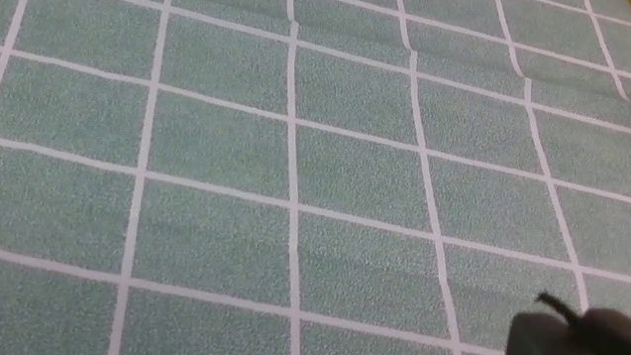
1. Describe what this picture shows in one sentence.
A close-up of a green cloth with a grid of pale lines and a few wrinkles, with a dark, blurry object at the bottom right corner.
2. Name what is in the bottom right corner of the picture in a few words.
A dark, blurry object, probably the gripper
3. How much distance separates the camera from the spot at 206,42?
approximately 0.304 metres
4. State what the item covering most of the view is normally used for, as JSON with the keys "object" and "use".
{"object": "checked cloth", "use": "covering a surface such as a table or bed"}
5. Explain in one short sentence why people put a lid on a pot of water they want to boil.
The lid traps heat, so the water boils faster.
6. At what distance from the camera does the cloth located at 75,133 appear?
approximately 0.256 metres
